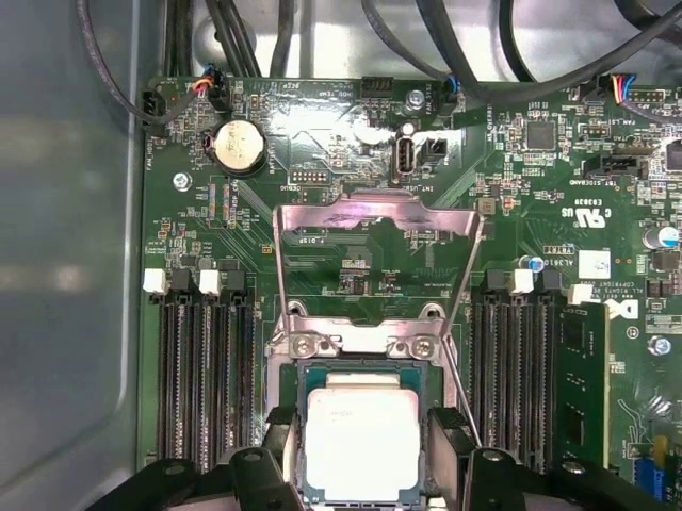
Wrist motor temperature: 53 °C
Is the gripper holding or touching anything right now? Its fingers are around the CPU, though contact isn't clear
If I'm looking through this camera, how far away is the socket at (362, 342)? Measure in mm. 167 millimeters
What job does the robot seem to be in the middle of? It seems to be installing or removing a processor on a computer motherboard.
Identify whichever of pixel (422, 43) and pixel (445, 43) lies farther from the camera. Pixel (422, 43)
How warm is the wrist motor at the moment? 53 °C
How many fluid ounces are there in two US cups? 16 fluid ounces
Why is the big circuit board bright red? The circuit board is actually green, not red.
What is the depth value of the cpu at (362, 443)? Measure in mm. 164 millimeters
